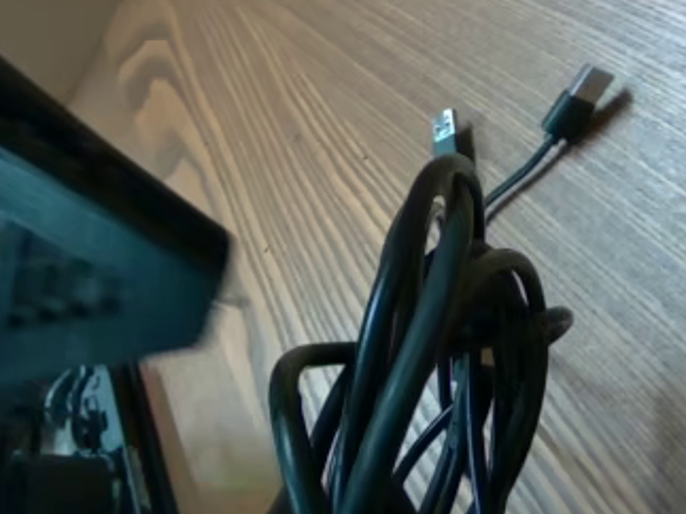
depth margin point 173,151 over point 504,49: 0.237 m
3D distance between point 504,49 and point 610,147: 0.077 m
point 300,474 range from camera: 0.080 m
point 351,52 camera distance: 0.388 m
closest to lens, point 362,472 or point 623,245: point 362,472
point 610,147 depth: 0.249 m
